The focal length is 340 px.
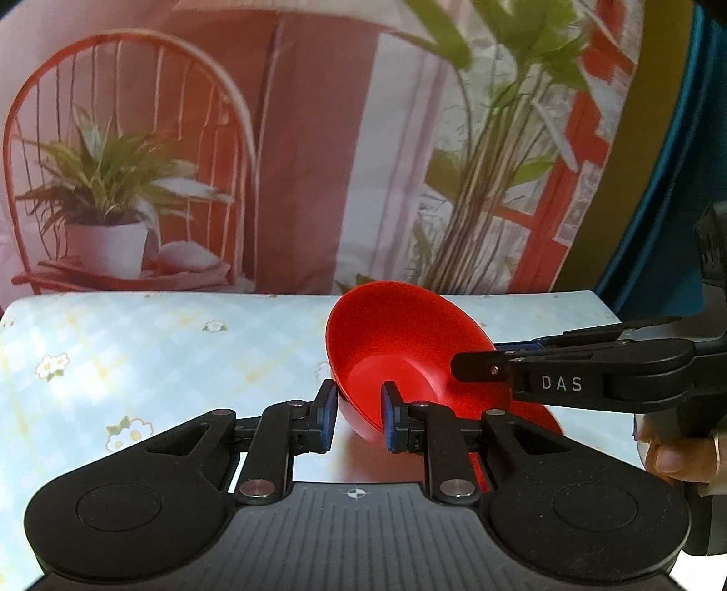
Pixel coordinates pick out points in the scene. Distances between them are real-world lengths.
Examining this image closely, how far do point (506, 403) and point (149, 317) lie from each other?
35.4cm

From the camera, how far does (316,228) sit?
0.430 m

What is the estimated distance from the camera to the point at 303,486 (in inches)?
2.42

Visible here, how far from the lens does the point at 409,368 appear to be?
221 mm

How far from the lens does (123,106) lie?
0.268 meters

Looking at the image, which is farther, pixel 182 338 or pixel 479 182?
pixel 479 182

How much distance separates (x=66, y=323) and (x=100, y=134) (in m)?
0.227

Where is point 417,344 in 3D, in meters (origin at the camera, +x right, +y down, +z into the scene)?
(0.041, 0.025, 0.224)

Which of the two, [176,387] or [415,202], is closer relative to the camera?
[176,387]

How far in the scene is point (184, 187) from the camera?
35.4 centimetres

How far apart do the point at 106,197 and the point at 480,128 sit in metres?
0.480

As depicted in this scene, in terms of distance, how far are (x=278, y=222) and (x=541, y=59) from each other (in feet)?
1.344

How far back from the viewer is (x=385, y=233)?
448mm

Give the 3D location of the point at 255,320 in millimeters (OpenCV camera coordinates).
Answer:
(-109, 14, 356)

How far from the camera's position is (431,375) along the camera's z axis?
0.221 meters

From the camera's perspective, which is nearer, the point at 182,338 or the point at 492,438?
the point at 492,438

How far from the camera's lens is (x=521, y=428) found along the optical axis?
82mm
